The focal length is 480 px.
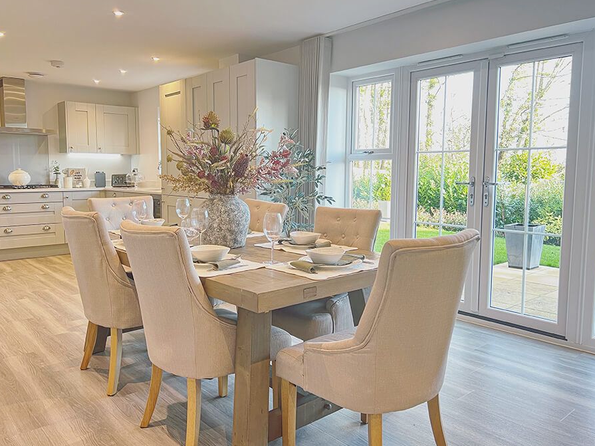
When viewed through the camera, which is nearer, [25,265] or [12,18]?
[12,18]

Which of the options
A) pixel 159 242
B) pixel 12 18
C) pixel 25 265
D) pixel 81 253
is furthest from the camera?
pixel 25 265

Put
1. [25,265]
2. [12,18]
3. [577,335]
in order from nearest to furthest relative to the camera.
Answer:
[577,335] < [12,18] < [25,265]

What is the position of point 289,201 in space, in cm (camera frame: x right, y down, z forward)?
(-8, -21, 459)

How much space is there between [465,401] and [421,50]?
8.79 feet

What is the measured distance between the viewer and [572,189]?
328cm

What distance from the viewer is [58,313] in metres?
4.01

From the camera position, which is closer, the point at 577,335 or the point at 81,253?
the point at 81,253

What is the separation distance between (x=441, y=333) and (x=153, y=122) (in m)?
6.87

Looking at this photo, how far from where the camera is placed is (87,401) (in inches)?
97.8

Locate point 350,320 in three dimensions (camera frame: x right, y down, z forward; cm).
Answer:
(29, 54, 263)

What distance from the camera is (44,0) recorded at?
3.61 m

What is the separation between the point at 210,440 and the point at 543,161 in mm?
2896

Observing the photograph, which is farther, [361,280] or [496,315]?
[496,315]

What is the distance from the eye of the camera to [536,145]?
11.4 ft

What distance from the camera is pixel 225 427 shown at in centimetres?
225

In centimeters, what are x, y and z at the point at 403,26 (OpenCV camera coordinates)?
(89, -164, 397)

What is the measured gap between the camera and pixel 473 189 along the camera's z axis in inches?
152

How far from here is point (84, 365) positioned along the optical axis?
288 centimetres

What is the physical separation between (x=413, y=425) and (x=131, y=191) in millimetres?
5493

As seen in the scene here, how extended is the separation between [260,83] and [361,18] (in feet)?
3.75

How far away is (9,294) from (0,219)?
2.03 m

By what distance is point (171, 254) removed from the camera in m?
1.76
